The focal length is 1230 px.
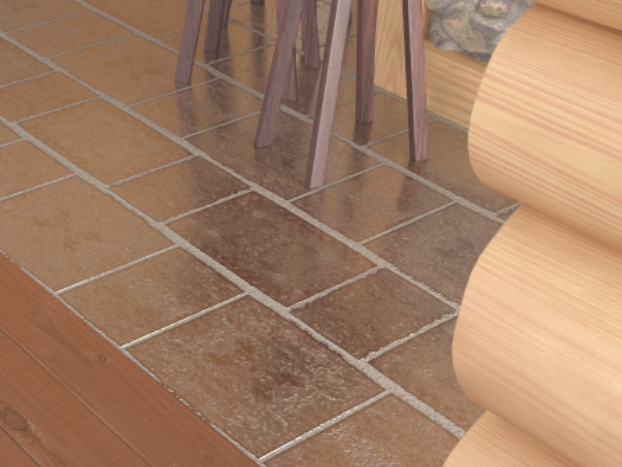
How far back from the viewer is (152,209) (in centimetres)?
360

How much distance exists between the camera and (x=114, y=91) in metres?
4.28

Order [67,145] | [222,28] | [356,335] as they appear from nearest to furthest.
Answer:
1. [356,335]
2. [67,145]
3. [222,28]

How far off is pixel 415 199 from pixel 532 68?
1.96 m

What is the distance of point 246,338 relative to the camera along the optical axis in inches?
121

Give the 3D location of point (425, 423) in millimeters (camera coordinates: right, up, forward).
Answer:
(259, -433, 2849)

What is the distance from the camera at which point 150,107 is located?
165 inches

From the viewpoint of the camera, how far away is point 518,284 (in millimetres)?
1905

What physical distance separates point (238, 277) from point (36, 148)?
97 centimetres

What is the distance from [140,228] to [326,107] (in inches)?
26.1

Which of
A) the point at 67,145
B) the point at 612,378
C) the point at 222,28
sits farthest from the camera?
the point at 222,28

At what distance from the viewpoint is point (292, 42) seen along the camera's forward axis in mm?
3811

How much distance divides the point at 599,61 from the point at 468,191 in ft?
6.78

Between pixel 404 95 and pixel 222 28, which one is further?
pixel 222 28

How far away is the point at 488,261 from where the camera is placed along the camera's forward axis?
1943 mm

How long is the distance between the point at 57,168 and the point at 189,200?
0.45 m

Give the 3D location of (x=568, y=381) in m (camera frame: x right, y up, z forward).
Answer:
(0.38, -0.22, 1.85)

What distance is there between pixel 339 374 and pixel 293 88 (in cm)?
154

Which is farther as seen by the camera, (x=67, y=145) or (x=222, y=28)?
(x=222, y=28)

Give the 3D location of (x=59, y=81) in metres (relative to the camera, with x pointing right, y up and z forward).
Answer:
(-0.90, 0.54, 4.33)

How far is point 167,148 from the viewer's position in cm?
394

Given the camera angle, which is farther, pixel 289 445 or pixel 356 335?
pixel 356 335

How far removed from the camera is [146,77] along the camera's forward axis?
440 centimetres
